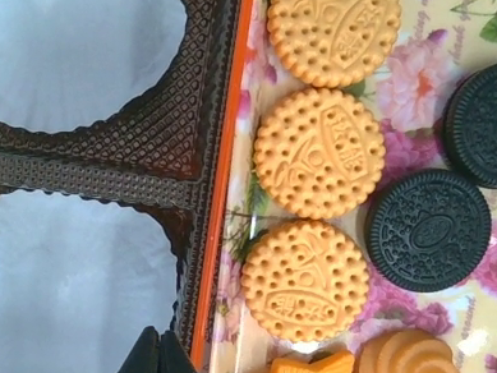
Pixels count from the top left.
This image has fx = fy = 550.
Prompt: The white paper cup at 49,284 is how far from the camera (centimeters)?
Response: Roughly 22.2 cm.

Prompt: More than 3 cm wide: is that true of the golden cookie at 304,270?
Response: yep

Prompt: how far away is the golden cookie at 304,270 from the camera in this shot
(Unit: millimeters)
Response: The golden cookie at 304,270 sits about 209 mm away.

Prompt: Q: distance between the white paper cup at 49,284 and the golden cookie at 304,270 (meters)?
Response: Around 0.101 m, point to point.

